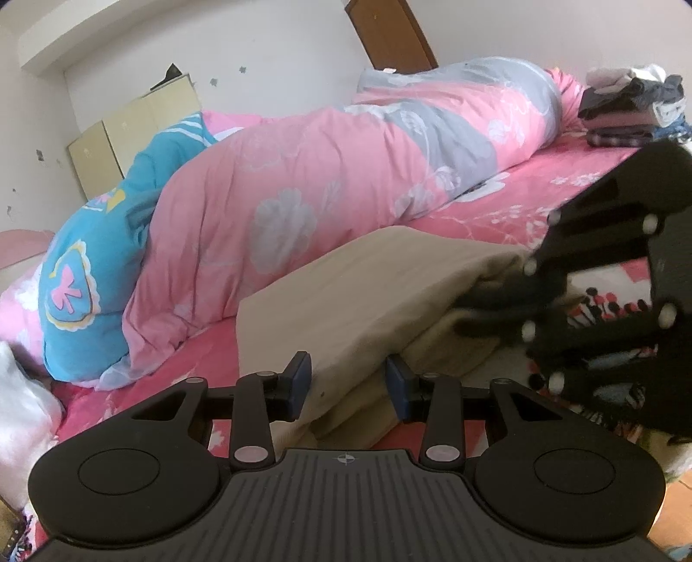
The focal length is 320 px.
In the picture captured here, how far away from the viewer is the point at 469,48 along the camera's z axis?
1.73 m

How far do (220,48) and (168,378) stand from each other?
329.8cm

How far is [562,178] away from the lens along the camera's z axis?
0.44m

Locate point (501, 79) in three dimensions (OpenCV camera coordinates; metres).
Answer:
(0.360, -0.481, 0.580)

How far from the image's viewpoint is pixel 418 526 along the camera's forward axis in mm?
43

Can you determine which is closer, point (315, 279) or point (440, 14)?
point (315, 279)

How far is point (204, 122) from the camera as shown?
1.621 ft

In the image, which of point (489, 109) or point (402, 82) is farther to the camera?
point (402, 82)

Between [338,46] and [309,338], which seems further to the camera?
[338,46]

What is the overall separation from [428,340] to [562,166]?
58.9 cm

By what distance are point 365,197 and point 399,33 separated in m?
2.74

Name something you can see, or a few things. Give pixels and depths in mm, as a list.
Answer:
- beige garment (347,293): 251 mm
- pink duvet (303,173): 430 mm

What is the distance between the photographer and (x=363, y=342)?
0.14 meters

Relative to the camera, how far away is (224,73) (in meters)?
2.45

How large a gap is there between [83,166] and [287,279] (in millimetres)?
2805

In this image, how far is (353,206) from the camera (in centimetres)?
46.9

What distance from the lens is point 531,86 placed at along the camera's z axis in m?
0.58

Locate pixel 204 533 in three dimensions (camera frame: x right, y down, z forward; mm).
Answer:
(-24, 41, 39)
